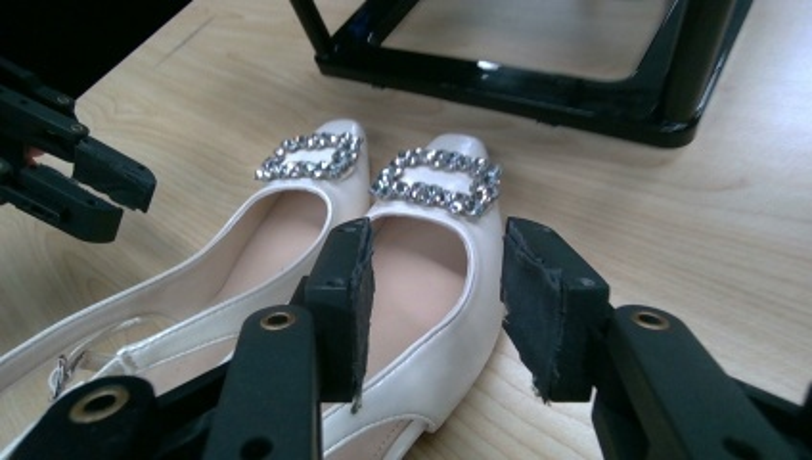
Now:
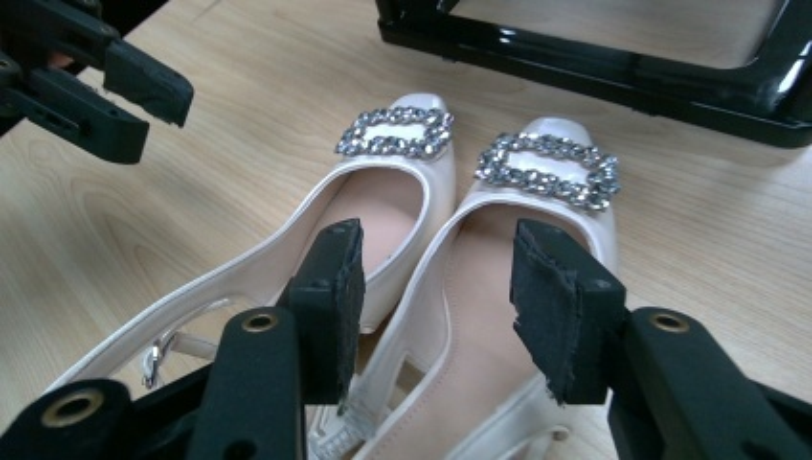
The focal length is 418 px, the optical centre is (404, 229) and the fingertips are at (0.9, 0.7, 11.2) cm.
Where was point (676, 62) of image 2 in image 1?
[572, 77]
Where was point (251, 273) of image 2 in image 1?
[168, 293]
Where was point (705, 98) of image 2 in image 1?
[597, 108]
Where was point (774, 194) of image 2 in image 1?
[656, 192]
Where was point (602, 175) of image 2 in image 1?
[485, 184]
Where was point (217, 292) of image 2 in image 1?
[127, 312]
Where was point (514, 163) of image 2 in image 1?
[406, 178]
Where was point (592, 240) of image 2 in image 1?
[468, 244]
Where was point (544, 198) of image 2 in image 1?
[428, 208]
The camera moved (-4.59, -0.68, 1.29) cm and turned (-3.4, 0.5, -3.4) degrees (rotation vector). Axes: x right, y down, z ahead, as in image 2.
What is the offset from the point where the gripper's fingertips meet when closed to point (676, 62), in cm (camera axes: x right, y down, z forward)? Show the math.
In image 1: (572, 77)
Lens distortion: small
With the camera's turn undone = (572, 77) rotated by (3.4, -0.5, 3.4) degrees = (581, 59)
Parallax in x = 581 - 676 = -95 px
Pixels from centre = 581 - 404 = 177 px
Depth = (focal length * move right - pixels from centre * move ahead) / parallax = (418 * (-4.59) - 177 * 1.29) / (-95) = (-1918.62 - 228.33) / (-95) = -2146.95 / (-95) = 22.6 cm
Right of the camera ~ 14.9 cm
Down from the camera ~ -9.2 cm
Offset = (right, down, depth) - fingertips = (14.9, -9.2, 22.6) - (0.9, 0.7, 11.2) = (14.0, -9.9, 11.4) cm
If I closed now, would that point be between the fingertips? no
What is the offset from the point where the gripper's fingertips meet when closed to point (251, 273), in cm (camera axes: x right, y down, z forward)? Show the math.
In image 1: (168, 293)
Lens distortion: small
With the camera's turn undone = (168, 293) rotated by (3.4, -0.5, 3.4) degrees = (162, 254)
Parallax in x = 162 - 251 = -89 px
Pixels from centre = 162 - 404 = -242 px
Depth = (focal length * move right - pixels from centre * move ahead) / parallax = (418 * (-4.59) - (-242) * 1.29) / (-89) = (-1918.62 - (-312.18)) / (-89) = -1606.44 / (-89) = 18.0 cm
Right of the camera = (x - centre x) * depth / focal length = (251 - 404) * 18.0 / 418 = -6.6 cm
Down from the camera = (y - centre y) * depth / focal length = (273 - 229) * 18.0 / 418 = 1.9 cm
Offset = (right, down, depth) - fingertips = (-6.6, 1.9, 18.0) - (0.9, 0.7, 11.2) = (-7.5, 1.2, 6.8) cm
If I closed now, would that point be between the fingertips? no
